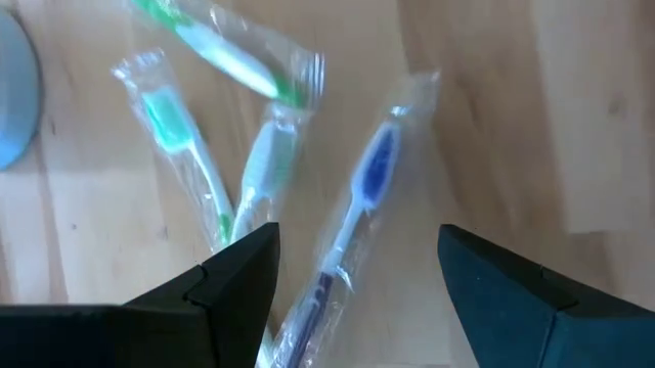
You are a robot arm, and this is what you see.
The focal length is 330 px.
* **the blue-headed brush located at (360, 199) distance from viewpoint (cm):** 12
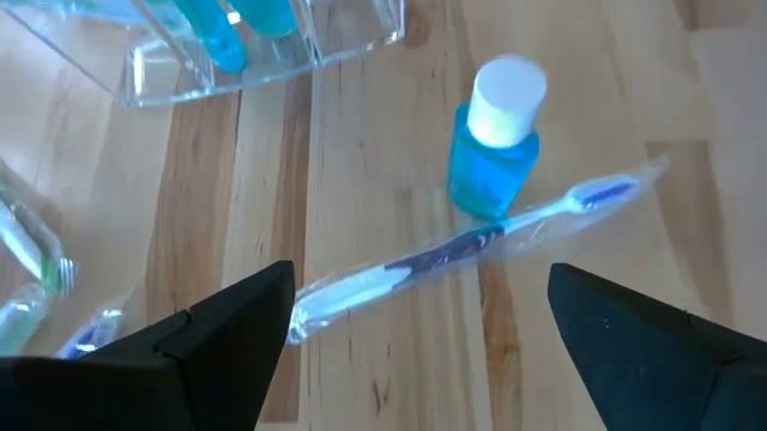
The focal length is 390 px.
* **the wrapped toothbrush distance from viewpoint (cm):** 20
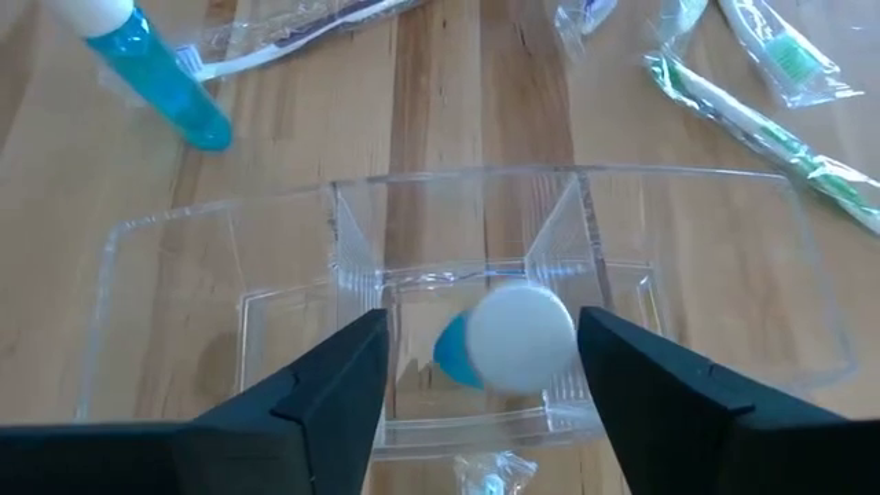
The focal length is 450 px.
* **the white cap distance from viewpoint (cm):** 8
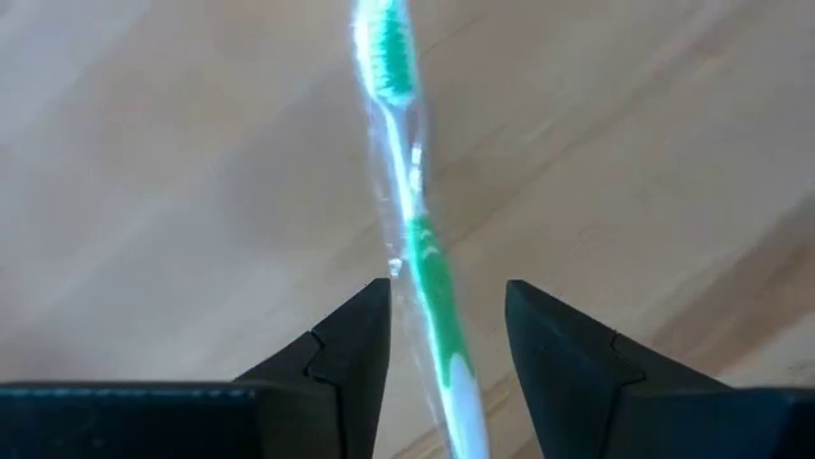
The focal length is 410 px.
* **the green toothbrush located at (420, 255) distance from viewpoint (cm):** 14
